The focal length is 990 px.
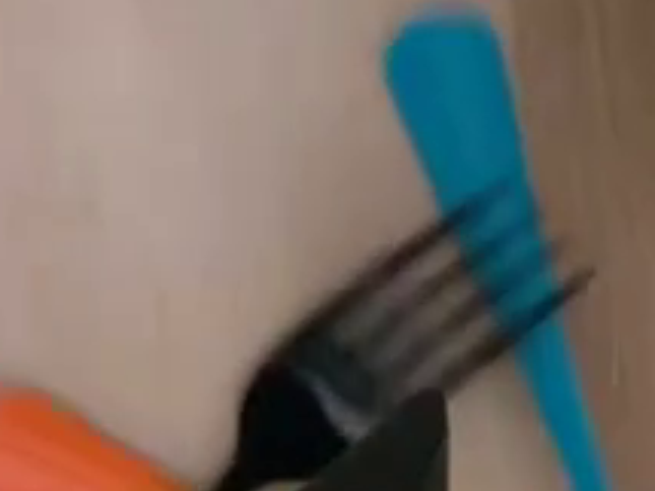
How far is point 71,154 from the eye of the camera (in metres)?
0.172

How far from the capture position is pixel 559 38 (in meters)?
0.170

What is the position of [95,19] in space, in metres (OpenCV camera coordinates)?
(-0.037, -0.037, 0.171)

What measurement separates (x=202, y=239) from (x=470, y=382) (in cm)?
5.2

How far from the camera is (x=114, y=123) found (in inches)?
6.75

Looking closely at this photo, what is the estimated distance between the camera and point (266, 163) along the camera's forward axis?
0.171m

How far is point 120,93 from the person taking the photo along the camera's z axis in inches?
6.75

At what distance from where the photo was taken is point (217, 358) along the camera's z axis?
0.173m

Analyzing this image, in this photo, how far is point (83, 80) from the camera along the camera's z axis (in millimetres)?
171

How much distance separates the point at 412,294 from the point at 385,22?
0.153 ft

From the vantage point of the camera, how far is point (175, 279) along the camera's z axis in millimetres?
172

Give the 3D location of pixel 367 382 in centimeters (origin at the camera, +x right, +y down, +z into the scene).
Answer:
(0.7, 2.3, 17.0)

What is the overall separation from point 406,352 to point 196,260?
39 mm

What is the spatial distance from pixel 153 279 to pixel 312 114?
3.8 centimetres

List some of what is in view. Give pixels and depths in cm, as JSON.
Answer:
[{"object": "orange-handled fork", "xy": [59, 471], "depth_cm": 17.2}, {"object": "blue-handled utensil", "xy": [485, 196], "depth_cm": 17.0}]
